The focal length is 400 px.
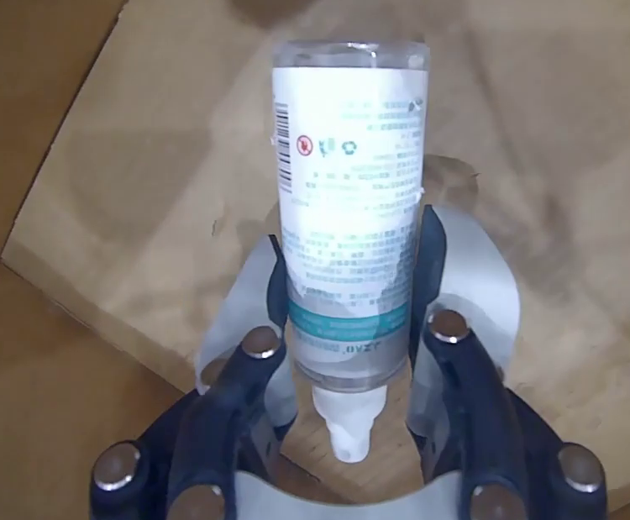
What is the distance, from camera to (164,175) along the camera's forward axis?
0.149 meters

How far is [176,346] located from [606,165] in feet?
0.584

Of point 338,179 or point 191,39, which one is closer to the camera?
point 338,179

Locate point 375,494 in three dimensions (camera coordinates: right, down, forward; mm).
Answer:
(28, 112, 202)

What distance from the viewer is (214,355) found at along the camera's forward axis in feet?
0.306

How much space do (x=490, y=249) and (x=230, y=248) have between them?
97mm

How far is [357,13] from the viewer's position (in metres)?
0.112

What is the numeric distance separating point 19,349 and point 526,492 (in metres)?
0.171

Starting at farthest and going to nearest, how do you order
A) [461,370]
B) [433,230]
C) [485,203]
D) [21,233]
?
[21,233], [485,203], [433,230], [461,370]

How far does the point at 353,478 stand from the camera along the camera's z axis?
201 millimetres

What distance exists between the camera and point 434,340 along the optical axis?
0.275ft

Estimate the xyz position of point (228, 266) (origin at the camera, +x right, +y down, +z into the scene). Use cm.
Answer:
(-3.4, 0.3, 16.2)

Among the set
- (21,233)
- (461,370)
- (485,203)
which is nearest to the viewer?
(461,370)

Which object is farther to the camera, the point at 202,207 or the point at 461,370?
the point at 202,207

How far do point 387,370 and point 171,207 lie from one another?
9.7 cm

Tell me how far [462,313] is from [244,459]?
0.171ft

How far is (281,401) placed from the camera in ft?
0.297

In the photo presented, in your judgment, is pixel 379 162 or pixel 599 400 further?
pixel 599 400

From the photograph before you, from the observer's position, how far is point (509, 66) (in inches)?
4.32

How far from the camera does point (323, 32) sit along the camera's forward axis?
11.7 centimetres

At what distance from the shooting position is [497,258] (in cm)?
9.6

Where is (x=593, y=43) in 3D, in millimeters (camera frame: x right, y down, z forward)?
(80, -62, 101)

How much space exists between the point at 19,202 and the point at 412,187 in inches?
5.85
